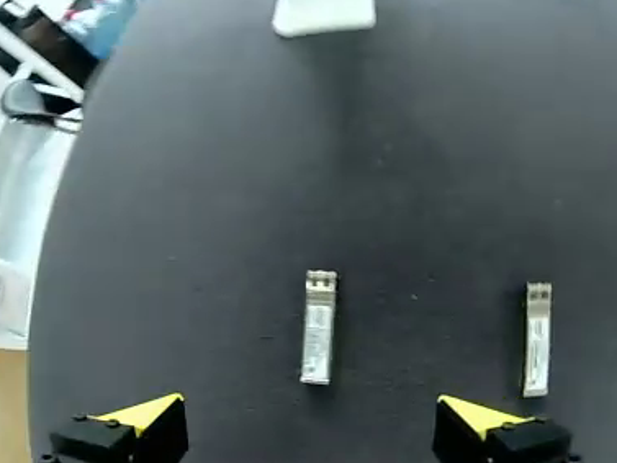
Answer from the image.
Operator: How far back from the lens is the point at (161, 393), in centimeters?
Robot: 17.7 cm or so.
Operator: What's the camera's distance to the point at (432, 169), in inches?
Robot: It's about 7.1 in away.
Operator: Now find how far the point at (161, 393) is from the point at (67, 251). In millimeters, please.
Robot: About 152 mm apart.
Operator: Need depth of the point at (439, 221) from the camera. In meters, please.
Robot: Somewhere near 0.171 m.
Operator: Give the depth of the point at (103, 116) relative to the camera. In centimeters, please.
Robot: Its depth is about 28.1 cm.
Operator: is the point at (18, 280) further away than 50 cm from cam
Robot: yes
